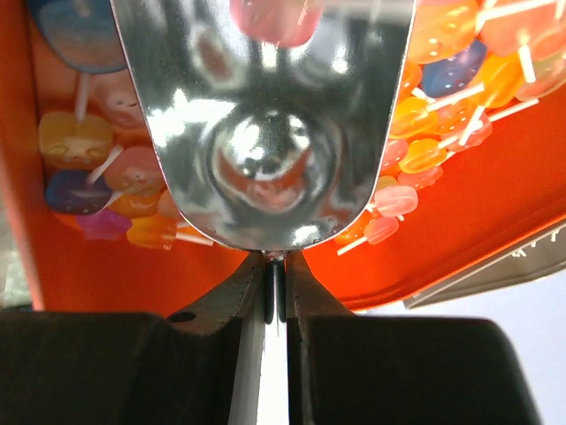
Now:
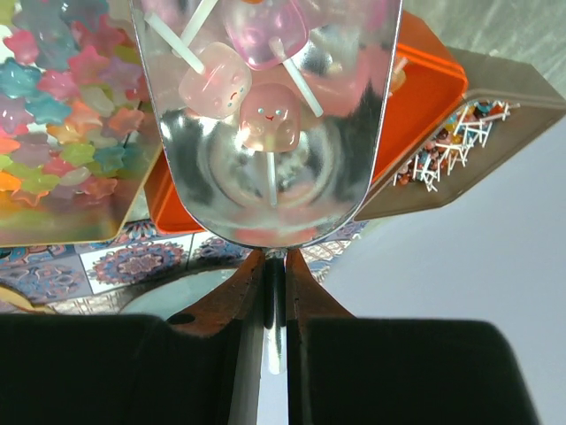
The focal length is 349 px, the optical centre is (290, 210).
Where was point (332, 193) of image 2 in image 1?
moved
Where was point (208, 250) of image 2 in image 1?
hidden
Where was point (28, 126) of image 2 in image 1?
out of view
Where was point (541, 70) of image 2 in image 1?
out of view
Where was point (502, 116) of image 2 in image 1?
out of view
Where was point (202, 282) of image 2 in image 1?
hidden
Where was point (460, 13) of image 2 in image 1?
out of view
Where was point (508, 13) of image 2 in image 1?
out of view
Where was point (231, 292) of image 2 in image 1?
on the gripper
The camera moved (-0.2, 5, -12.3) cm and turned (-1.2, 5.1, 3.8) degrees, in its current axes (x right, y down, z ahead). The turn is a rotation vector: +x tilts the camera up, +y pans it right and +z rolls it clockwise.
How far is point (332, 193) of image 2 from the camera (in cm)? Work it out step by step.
In image 1: it moved, so can't triangulate
Depth by eye ≈ 11.4 cm
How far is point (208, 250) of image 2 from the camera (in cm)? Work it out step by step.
In image 1: hidden, so can't triangulate
Depth by eye ≈ 45.2 cm
